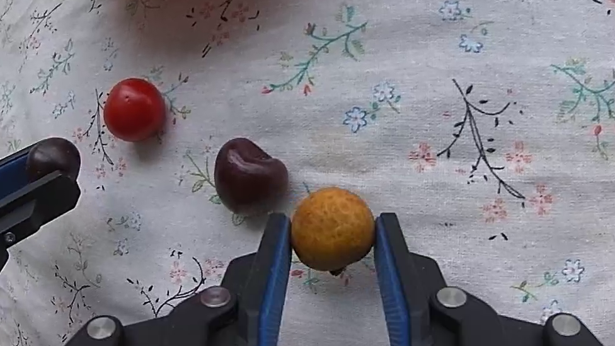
> Toward the dimpled mandarin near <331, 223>: does the tomato near <135, 106> go closer to the camera or farther from the camera?
Options: farther | closer
closer
> In the wrist camera image, does the tomato near <135, 106> need to be moved right or left to be at the floral cloth near <541, 15>?
Options: left | right
right
> Is the dimpled mandarin too big across to fit between gripper fingers set to 1 centimetre?
Options: Yes | No
Yes
> For a robot that picked up the floral cloth near <541, 15>, which way would it carry it to reach the dimpled mandarin, left or right in the frame?
Options: right | left
left
> Vertical direction only, in the image: which way is the dimpled mandarin from the tomato near <135, 106>, up or down?
Options: up | down
down
> As seen in the frame, should the floral cloth near <541, 15> be carried up or down to reach the dimpled mandarin?
Options: up | down
down
